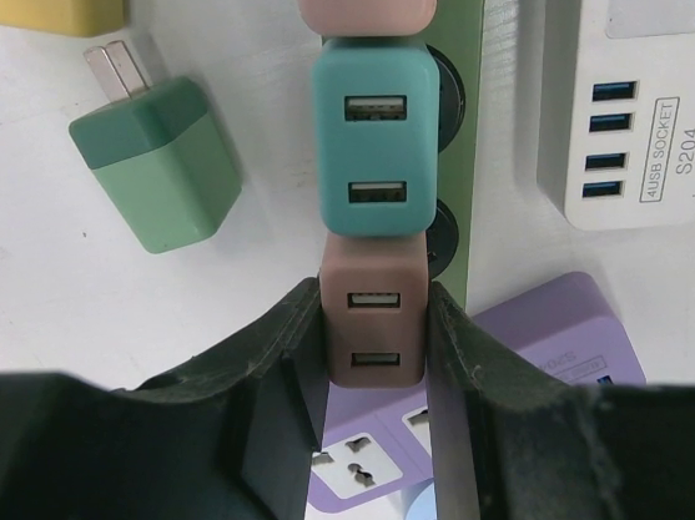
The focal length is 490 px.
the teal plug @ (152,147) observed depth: 13.4 centimetres.
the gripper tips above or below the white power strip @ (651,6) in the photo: Below.
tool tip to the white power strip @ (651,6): 10.9 centimetres.
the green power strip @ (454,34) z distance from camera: 13.5 centimetres.
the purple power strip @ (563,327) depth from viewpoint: 18.2 centimetres.
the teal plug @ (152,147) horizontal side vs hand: Left.
